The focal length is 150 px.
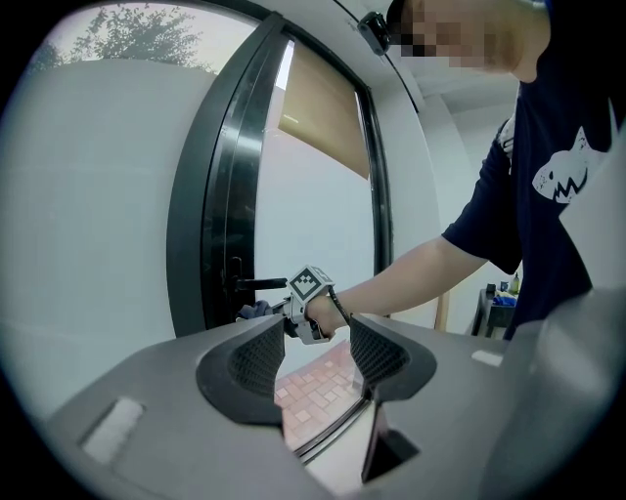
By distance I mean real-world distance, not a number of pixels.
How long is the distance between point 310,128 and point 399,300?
631 mm

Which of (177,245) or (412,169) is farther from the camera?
(412,169)

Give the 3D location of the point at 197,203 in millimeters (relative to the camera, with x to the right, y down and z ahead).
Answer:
(-216, -81, 222)

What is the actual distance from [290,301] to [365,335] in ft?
0.850

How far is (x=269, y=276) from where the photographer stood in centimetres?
39.2

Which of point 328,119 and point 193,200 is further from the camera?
point 328,119

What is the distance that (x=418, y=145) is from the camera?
70.2 centimetres

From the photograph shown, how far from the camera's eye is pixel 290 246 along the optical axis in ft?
1.453

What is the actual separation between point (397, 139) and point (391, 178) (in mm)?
297

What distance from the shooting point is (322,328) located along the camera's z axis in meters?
0.285

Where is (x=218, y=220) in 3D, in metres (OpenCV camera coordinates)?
(-0.197, -0.056, 0.267)

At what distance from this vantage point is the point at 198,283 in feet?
0.758

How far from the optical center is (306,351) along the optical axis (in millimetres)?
473

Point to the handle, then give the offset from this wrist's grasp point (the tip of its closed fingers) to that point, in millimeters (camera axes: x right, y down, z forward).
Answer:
[259,284], offset (-131, 30, 201)

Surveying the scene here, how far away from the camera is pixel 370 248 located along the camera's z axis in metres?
0.773

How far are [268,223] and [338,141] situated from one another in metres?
0.520

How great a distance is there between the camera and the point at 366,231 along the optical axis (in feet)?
2.450
